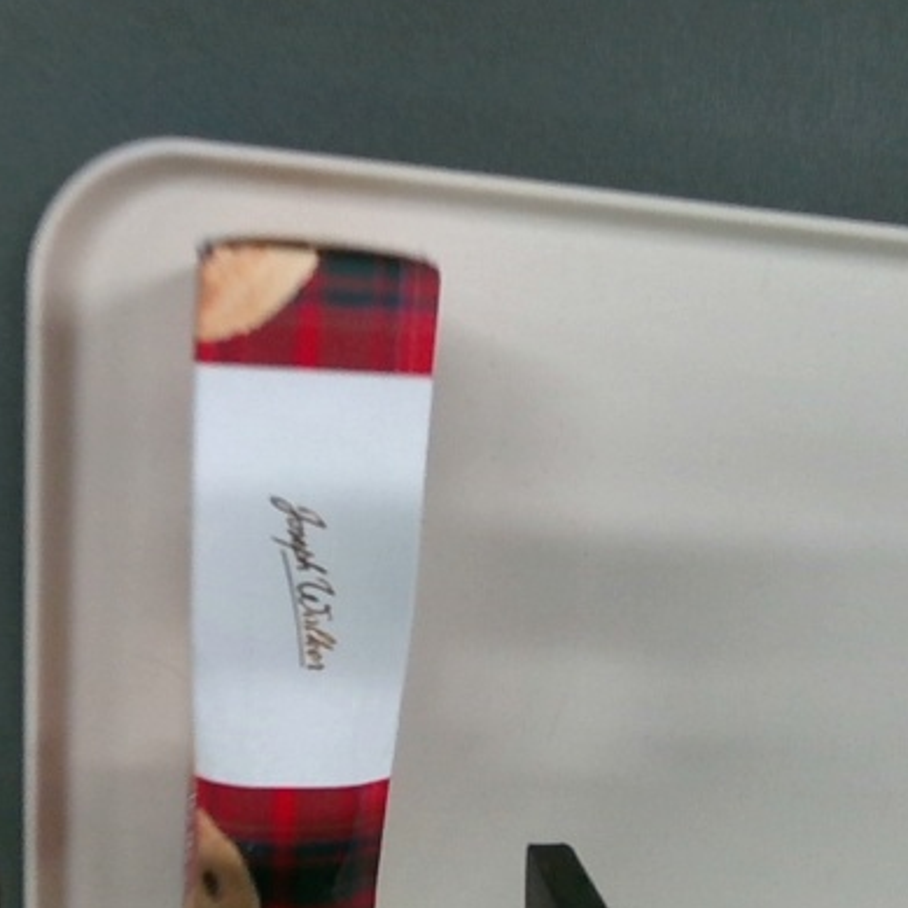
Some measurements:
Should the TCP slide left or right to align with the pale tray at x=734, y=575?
right

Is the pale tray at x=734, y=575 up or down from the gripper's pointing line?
up

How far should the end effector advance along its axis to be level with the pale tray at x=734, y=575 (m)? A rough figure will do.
0.09 m

